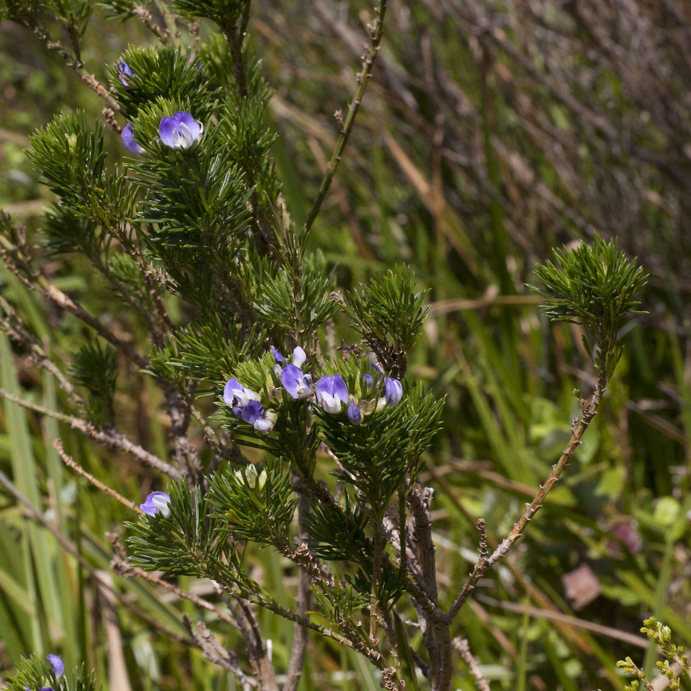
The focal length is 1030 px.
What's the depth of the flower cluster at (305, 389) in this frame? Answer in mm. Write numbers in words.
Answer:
Two hundred seventy-four millimetres.
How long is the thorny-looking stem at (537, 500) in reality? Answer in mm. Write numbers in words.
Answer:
Eighty-eight millimetres.
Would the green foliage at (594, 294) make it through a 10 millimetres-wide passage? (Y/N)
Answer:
N.
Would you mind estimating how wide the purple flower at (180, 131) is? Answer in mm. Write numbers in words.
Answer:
Twelve millimetres.
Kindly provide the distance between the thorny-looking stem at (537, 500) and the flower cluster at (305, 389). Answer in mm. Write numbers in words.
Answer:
Eighty-three millimetres.
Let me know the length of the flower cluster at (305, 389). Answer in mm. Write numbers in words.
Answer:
Forty-seven millimetres.
